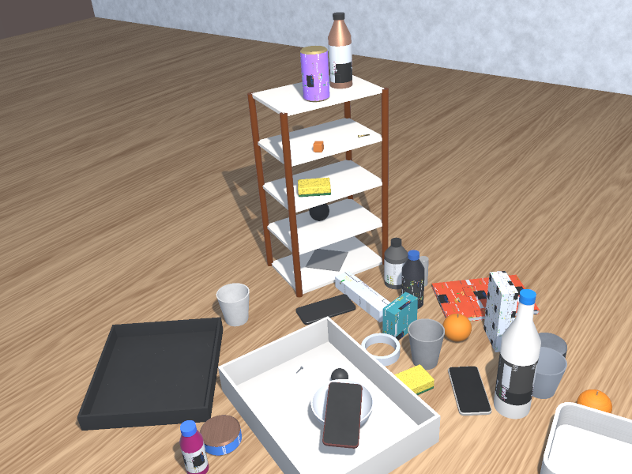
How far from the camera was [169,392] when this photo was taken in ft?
4.720

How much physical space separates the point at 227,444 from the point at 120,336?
512 millimetres

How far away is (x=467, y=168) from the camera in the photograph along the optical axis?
2375mm

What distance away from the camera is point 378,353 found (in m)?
1.515

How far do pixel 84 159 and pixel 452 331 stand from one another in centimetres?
185.3

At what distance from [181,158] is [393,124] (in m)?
0.959

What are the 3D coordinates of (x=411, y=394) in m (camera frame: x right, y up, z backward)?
(0.200, -0.328, -1.292)

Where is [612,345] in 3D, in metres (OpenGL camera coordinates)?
(0.713, -0.261, -1.491)

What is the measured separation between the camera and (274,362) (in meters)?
1.482

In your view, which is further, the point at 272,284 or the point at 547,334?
the point at 272,284

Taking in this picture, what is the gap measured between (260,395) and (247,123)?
5.823 feet

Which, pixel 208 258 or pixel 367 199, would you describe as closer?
pixel 208 258

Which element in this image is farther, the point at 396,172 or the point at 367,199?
the point at 396,172

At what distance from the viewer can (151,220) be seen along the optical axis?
2164 millimetres

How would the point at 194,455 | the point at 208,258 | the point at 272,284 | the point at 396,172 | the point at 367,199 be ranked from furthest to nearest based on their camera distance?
1. the point at 396,172
2. the point at 367,199
3. the point at 208,258
4. the point at 272,284
5. the point at 194,455

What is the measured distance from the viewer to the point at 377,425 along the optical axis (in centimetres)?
131.9

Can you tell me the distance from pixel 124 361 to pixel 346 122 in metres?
0.874

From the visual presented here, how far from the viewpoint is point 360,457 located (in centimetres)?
125.1

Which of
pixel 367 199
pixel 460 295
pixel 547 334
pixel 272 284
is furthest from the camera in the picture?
pixel 367 199

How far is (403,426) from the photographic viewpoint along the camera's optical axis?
4.301ft

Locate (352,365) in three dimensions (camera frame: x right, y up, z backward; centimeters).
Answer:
(8.8, -30.6, -148.0)

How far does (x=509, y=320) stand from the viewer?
1445 millimetres

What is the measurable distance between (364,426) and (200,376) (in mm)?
418
